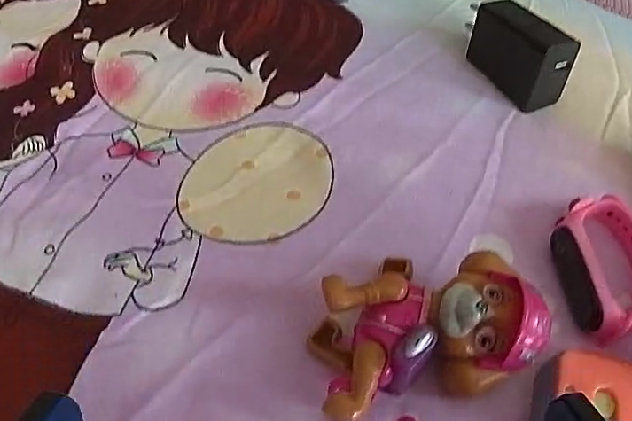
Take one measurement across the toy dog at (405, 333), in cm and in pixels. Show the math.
Physical size ≈ 7.8 cm
Edge pixels: (312, 354), (544, 303)
Size in pixels = √((544 − 312)² + (354 − 303)²) = 238 px
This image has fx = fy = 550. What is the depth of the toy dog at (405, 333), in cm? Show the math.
Depth = focal length × physical size / size in pixels = 550 × 7.8 / 238 = 18.0 cm
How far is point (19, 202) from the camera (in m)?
0.211
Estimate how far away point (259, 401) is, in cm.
17.2
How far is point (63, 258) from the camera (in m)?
0.197
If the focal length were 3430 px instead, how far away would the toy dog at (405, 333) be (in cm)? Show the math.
Depth = focal length × physical size / size in pixels = 3430 × 7.8 / 238 = 112.4 cm
